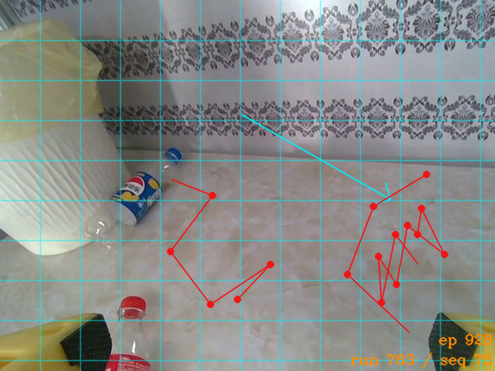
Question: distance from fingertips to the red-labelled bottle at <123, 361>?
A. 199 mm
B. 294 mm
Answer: B

